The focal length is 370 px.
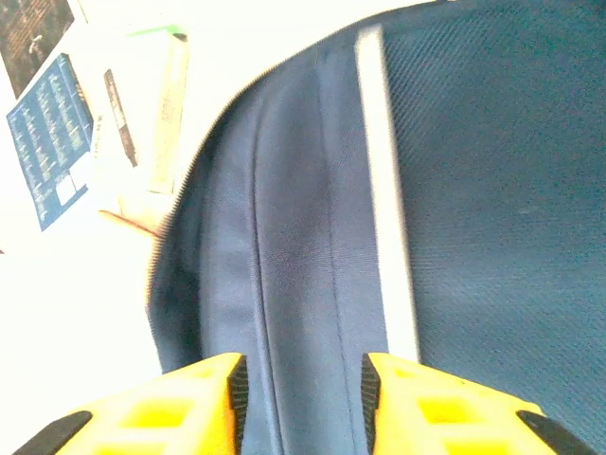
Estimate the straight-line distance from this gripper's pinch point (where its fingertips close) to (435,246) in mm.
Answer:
135

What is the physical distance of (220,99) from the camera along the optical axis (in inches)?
13.64

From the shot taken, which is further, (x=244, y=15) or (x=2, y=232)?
(x=2, y=232)

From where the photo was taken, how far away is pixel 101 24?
429 mm

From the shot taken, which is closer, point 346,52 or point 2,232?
point 346,52

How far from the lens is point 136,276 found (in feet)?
1.245

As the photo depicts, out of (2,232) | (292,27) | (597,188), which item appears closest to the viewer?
(597,188)

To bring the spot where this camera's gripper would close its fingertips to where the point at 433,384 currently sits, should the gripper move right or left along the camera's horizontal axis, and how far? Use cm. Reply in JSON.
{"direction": "right", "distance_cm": 2.5}

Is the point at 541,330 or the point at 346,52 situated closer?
the point at 541,330

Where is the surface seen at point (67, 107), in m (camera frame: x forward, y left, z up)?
(0.447, 0.286, 0.150)

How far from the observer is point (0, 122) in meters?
0.519

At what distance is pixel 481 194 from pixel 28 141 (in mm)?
548

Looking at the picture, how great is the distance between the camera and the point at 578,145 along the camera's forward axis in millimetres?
173

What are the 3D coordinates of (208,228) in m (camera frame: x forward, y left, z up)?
(0.265, 0.067, 0.002)

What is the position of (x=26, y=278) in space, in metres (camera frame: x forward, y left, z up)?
(0.471, 0.355, -0.060)

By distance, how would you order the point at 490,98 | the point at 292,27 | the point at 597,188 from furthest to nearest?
the point at 292,27, the point at 490,98, the point at 597,188

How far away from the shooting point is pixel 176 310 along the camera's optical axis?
0.854 feet

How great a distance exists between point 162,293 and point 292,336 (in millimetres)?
95

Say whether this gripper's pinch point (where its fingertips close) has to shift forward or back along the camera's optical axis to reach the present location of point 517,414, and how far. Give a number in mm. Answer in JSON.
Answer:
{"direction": "back", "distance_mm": 32}

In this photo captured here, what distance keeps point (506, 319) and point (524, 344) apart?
14 mm

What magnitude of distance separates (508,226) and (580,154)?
44 mm

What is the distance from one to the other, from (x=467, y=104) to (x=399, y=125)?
3.7 cm

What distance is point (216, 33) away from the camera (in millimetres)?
353

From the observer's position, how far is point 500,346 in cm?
18.8

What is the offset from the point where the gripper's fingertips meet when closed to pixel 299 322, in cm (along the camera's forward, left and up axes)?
(13.9, 0.3, -2.1)

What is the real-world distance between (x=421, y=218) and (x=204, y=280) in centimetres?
15.3

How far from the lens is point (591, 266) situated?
0.561 ft
